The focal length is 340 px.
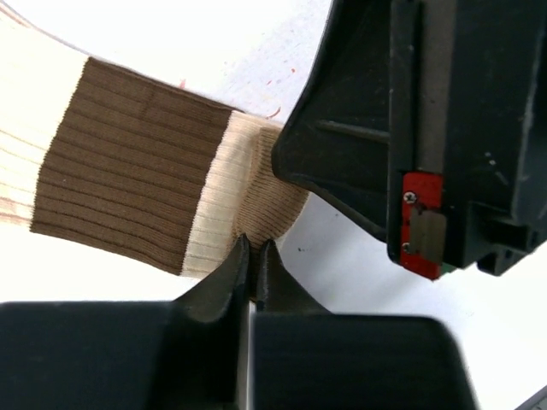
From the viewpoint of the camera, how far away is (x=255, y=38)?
0.489 ft

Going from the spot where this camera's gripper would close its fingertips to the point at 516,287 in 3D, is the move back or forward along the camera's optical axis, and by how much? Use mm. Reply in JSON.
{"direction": "forward", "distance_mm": 31}

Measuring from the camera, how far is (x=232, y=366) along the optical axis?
0.060 metres

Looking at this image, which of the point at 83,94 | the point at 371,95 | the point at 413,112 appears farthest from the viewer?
the point at 83,94

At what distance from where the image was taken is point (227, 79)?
150mm

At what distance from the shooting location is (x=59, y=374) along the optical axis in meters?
0.030

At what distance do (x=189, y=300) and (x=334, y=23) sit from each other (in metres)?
0.081

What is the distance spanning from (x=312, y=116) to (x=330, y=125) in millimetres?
10

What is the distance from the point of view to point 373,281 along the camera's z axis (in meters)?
0.169

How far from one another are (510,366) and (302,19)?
21.4 cm

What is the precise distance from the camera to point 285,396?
0.095ft

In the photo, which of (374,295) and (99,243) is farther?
(374,295)

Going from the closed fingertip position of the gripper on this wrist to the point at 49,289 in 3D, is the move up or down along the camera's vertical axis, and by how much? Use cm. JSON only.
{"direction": "down", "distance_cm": 2.0}

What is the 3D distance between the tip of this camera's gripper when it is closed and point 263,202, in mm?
20

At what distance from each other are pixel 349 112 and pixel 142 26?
0.103 m

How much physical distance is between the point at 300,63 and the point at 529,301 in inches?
6.97

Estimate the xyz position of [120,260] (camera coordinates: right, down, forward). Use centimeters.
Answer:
(-6.9, 2.4, 15.1)

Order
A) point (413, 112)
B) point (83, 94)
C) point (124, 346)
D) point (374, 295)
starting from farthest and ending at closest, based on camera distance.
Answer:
point (374, 295), point (83, 94), point (413, 112), point (124, 346)

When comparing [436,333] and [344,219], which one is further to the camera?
[344,219]

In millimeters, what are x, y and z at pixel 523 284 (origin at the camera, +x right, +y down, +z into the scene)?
(137, 42, 180)

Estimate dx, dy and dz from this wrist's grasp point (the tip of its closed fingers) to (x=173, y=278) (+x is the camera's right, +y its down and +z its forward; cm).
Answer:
(-4.0, 1.5, 0.5)

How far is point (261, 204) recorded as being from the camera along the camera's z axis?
14.5 centimetres

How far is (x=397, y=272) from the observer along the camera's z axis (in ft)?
0.560

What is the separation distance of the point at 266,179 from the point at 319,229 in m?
0.038

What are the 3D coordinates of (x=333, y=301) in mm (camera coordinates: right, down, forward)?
(30, 46, 162)

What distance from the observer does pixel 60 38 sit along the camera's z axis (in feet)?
0.456
